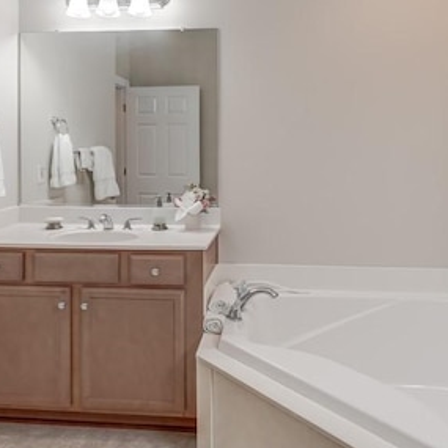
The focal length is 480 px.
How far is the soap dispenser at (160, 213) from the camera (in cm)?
272.3
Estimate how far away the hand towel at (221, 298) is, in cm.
231.8
